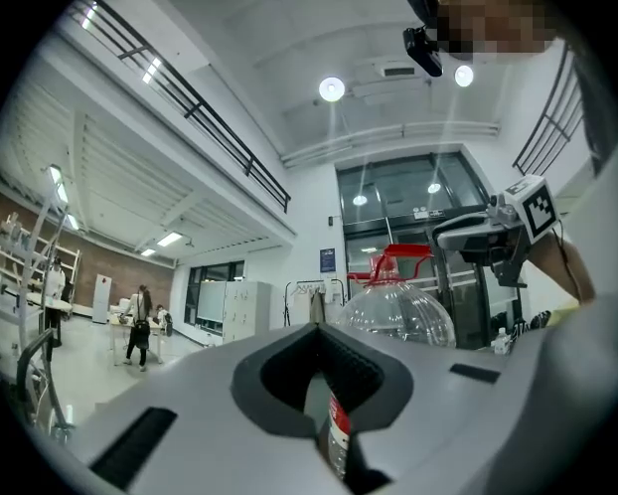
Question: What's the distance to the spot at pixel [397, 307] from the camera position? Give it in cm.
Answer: 20.9

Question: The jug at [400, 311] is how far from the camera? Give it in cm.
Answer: 20.2

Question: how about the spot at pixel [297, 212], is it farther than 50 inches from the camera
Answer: yes

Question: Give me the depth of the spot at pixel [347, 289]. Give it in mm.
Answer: 2632

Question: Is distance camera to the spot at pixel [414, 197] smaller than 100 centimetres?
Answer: no

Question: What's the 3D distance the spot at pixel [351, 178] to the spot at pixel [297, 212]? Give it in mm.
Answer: 1673

